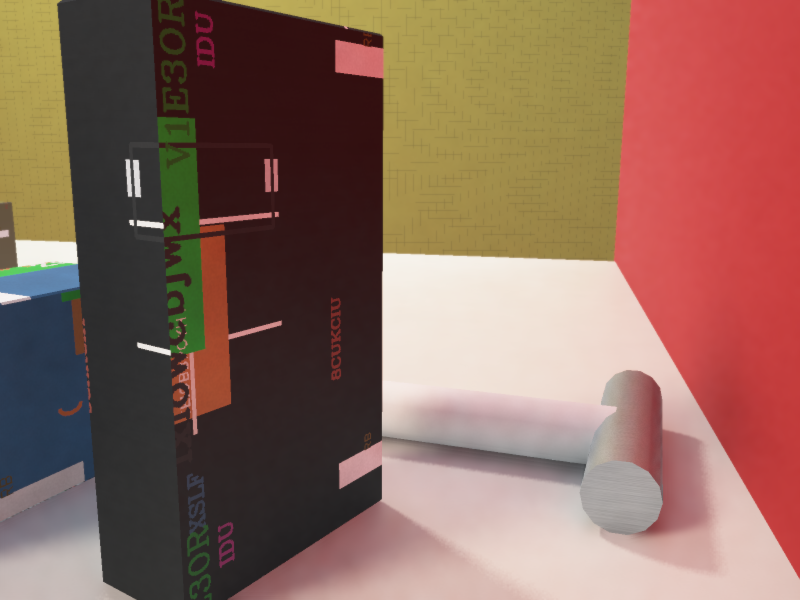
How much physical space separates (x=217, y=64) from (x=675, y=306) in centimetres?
35.4

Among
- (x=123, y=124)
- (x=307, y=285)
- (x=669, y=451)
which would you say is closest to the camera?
(x=123, y=124)

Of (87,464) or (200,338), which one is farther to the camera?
(87,464)

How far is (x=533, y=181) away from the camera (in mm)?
3049

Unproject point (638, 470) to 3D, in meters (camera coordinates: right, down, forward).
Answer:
(0.079, 0.057, 0.250)

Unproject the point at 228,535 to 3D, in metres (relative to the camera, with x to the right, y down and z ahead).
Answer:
(-0.049, 0.067, 0.213)

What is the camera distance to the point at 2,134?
2.94 metres

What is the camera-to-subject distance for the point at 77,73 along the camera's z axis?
0.19 meters

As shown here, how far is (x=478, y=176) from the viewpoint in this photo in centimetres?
303.7

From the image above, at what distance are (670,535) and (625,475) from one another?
2.7 centimetres

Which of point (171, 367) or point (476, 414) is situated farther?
point (476, 414)

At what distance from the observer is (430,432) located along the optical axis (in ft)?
1.05

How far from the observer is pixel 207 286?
0.642ft

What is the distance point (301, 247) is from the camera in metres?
0.22

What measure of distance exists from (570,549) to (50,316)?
0.649 feet

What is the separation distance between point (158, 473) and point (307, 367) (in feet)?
0.18

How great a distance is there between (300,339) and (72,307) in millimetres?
104

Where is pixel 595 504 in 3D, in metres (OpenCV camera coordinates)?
(0.067, 0.070, 0.257)

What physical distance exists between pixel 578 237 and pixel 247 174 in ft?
9.88

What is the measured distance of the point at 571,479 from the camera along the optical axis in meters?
0.30

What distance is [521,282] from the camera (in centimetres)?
72.5

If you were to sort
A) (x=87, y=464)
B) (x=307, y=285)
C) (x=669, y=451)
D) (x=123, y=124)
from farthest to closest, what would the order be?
1. (x=669, y=451)
2. (x=87, y=464)
3. (x=307, y=285)
4. (x=123, y=124)
